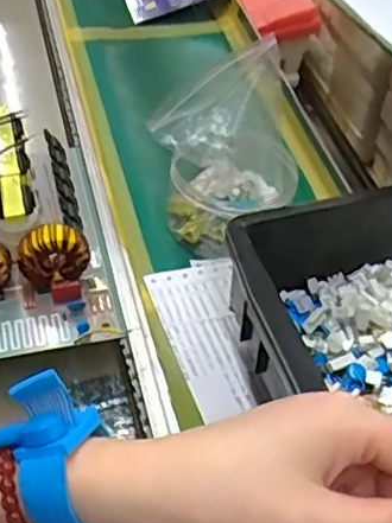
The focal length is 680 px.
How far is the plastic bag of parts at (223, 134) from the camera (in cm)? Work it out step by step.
Edges: (272, 39), (202, 256)
Physical size ≈ 17.4 cm
Size in pixels = √((272 − 202)² + (256 − 39)²) = 228 px
Distance from the camera = focal length × physical size ÷ size in pixels = 680 × 17.4 ÷ 228 = 51.9 cm
